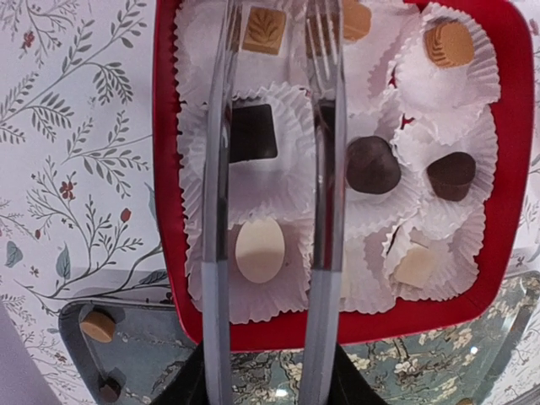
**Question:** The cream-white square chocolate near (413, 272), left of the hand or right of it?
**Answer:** right

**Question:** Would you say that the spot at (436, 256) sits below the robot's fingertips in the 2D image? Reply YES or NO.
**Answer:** NO

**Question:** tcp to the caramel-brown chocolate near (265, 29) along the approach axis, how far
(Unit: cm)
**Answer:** 8.6 centimeters

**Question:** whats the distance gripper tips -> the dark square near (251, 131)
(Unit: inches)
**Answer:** 3.8 inches

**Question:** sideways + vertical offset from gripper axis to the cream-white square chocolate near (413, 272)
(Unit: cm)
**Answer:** 9.4 centimeters to the right, then 2.8 centimeters down

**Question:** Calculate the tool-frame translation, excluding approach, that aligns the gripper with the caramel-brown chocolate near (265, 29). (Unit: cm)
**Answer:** 0.2 centimeters to the left, then 10.8 centimeters up

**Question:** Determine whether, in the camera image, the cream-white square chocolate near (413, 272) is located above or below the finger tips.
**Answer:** above

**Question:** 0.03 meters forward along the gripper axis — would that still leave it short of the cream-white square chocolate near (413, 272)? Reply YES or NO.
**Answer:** YES

